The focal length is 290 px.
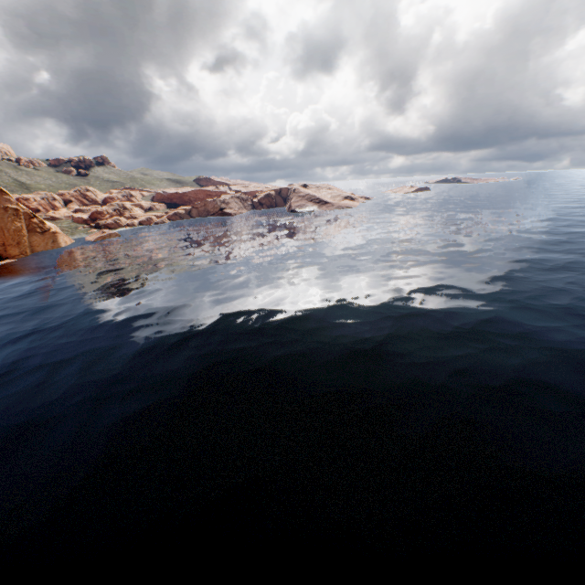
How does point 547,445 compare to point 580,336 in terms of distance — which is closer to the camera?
point 547,445

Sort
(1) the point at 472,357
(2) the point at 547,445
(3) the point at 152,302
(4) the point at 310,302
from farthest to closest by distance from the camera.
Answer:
(3) the point at 152,302
(4) the point at 310,302
(1) the point at 472,357
(2) the point at 547,445

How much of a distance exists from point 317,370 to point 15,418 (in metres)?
23.1

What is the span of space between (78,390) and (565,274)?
195 ft

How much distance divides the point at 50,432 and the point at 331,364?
832 inches

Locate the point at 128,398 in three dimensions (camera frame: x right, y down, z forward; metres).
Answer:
(-12.96, 8.34, 23.11)

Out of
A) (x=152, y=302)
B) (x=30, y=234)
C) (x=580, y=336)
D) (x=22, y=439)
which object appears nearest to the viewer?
(x=22, y=439)

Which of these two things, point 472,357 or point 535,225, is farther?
point 535,225

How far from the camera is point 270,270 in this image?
5200 cm

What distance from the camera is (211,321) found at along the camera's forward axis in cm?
3466

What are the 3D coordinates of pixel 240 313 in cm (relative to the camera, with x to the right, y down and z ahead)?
(-639, 255, 3622)

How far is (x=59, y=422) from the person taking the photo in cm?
2116

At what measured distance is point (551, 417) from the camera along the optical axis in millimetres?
18812

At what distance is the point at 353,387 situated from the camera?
74.1ft

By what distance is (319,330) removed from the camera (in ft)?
102

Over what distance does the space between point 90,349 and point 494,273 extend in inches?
2086

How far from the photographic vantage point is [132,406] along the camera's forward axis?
72.8 feet

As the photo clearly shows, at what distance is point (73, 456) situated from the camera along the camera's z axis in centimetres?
1838

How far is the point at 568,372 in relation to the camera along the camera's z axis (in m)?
22.6

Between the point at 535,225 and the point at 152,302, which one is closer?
the point at 152,302

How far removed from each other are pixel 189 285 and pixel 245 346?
74.2ft

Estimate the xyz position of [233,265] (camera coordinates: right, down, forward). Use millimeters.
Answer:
(-11357, -5194, 56344)

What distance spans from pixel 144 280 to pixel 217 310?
71.5 ft
